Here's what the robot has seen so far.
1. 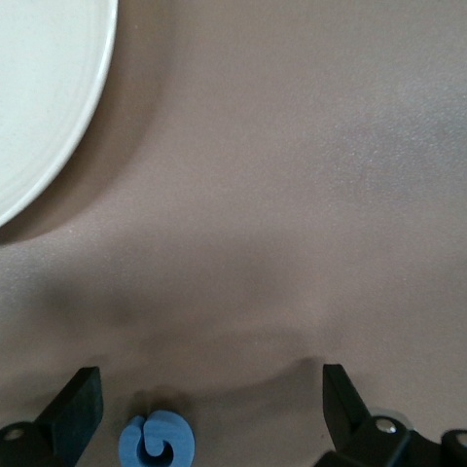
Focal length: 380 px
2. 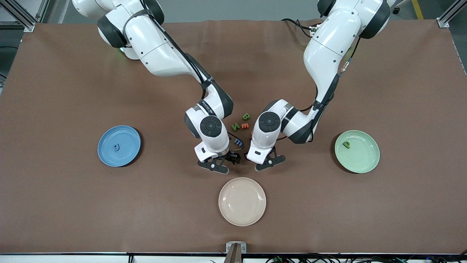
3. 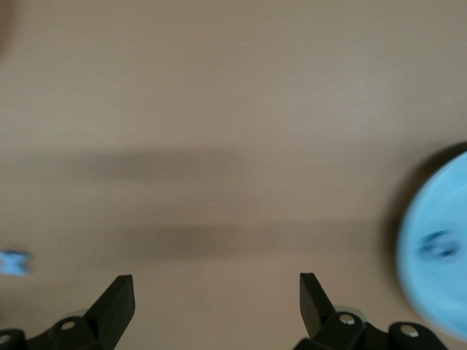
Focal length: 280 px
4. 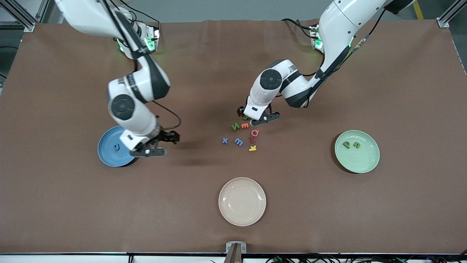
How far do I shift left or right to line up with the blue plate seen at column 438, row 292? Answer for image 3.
Right by 21.2 centimetres.
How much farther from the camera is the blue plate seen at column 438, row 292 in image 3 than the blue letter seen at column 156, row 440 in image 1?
11.7 centimetres.
